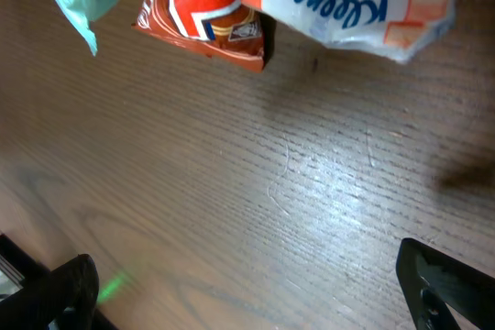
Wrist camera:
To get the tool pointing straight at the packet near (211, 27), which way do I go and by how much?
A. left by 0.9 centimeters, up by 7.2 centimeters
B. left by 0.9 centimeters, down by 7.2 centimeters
A
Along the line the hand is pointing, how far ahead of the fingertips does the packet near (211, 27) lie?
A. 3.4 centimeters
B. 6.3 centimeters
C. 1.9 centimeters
A
